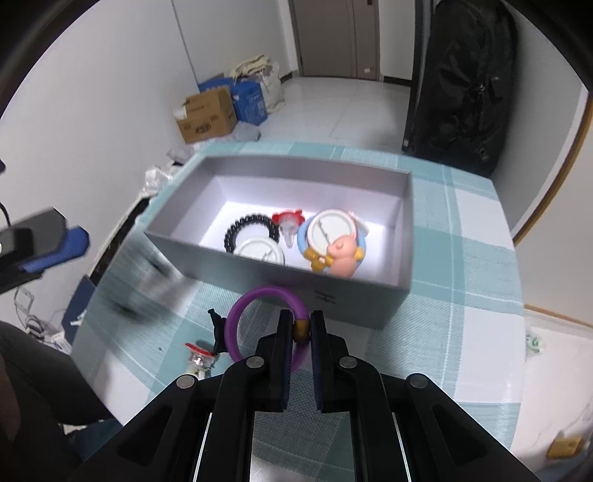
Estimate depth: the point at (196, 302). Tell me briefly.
About 17 cm from the camera.

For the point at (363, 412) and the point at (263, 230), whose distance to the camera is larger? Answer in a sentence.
It would be the point at (263, 230).

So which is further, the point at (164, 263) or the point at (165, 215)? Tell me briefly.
The point at (164, 263), I'd say.

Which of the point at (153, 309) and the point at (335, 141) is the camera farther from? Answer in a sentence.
I'd go with the point at (335, 141).

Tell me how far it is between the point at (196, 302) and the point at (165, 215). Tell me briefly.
Around 8 cm.

